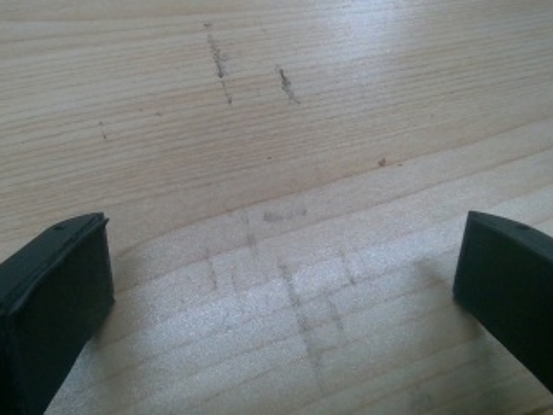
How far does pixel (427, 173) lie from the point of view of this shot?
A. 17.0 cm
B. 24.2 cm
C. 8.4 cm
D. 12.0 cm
D
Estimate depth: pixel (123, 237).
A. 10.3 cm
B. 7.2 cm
A
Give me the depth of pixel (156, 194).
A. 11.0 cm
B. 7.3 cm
A
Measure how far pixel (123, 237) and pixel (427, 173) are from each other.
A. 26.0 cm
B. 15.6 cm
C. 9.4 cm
C
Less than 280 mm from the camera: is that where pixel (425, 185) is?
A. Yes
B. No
A
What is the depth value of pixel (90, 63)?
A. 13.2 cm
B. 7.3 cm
A
